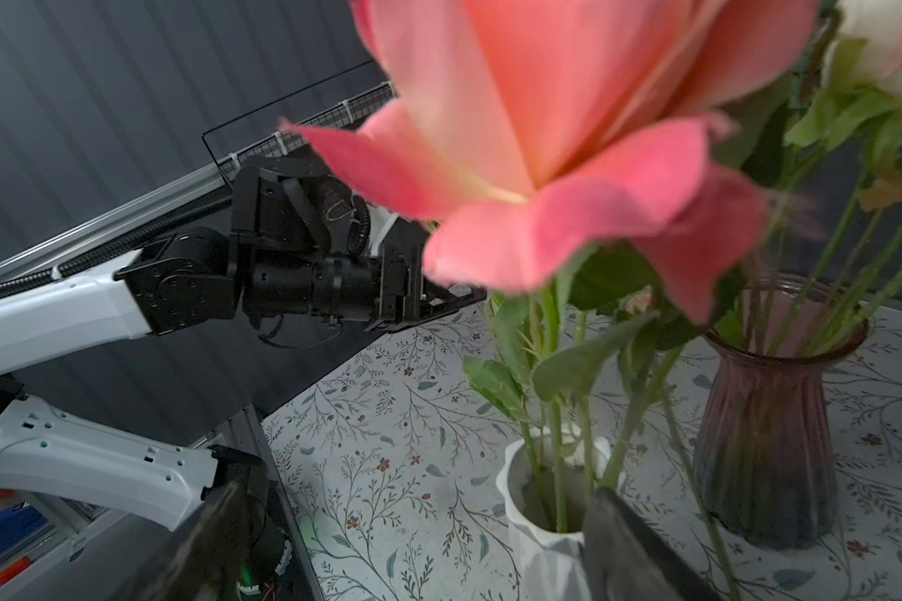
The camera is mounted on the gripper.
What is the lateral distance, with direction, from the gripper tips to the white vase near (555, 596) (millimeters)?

My estimate is 80 mm to the right.

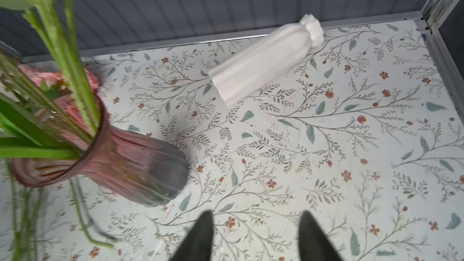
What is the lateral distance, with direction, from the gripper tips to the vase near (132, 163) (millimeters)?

My estimate is 160 mm to the left.

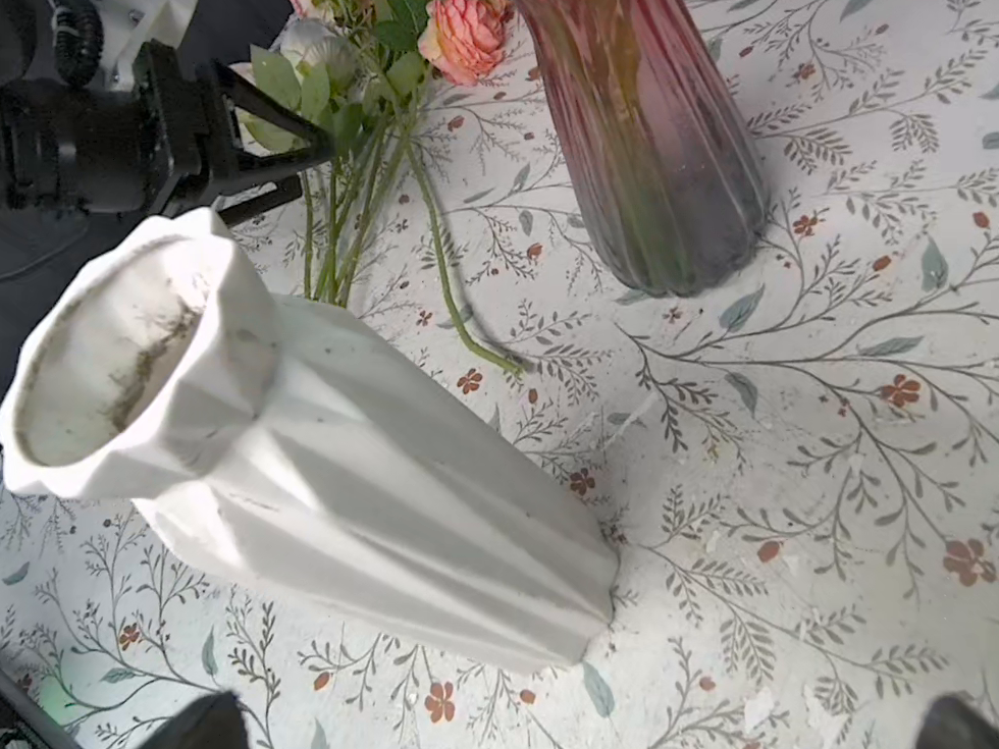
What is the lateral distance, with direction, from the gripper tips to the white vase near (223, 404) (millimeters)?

My estimate is 78 mm to the left.

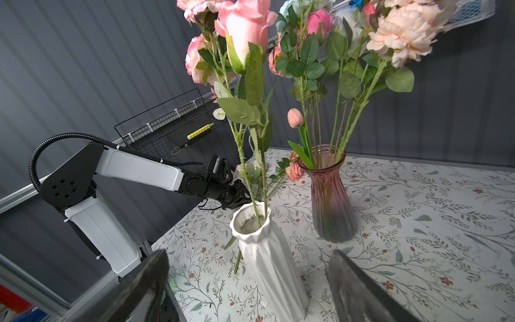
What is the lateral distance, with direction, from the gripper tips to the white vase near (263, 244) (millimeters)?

My estimate is 26 mm to the right.

